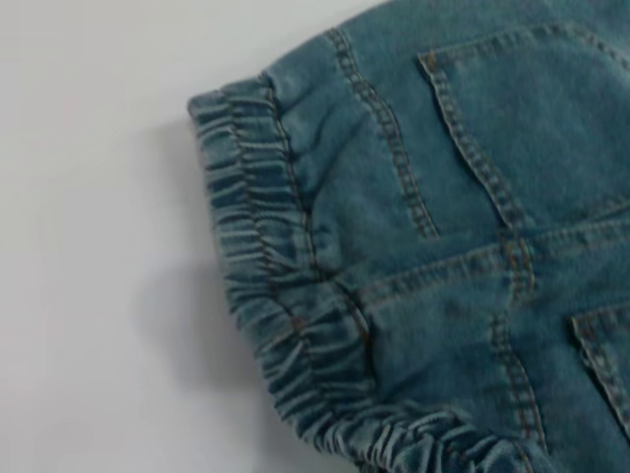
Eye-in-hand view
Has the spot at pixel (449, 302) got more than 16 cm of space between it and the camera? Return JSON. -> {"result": true}
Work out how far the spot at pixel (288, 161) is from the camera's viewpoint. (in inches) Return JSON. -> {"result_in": 11.2}
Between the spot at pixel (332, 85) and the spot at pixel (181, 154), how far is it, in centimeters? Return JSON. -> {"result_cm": 8.4}
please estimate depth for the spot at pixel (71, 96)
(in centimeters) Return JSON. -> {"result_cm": 30.3}
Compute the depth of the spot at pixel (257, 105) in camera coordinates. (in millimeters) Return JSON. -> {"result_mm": 287}
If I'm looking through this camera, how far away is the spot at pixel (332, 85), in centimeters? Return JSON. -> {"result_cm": 30.5}
